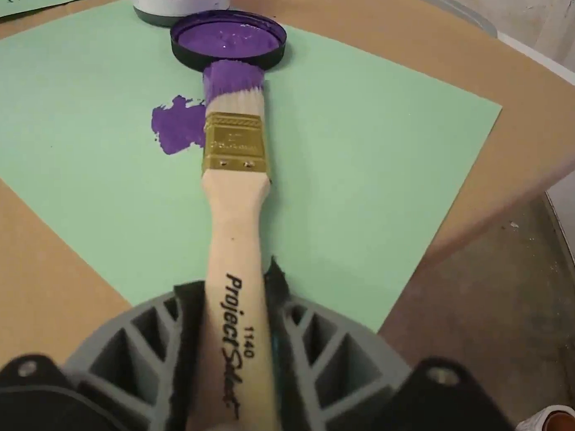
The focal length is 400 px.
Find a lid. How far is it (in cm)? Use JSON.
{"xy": [214, 35], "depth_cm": 25.6}
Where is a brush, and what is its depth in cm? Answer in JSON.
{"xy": [232, 381], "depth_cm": 9.6}
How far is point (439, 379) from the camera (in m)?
0.069
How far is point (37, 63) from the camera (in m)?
0.231
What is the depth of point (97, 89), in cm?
21.3
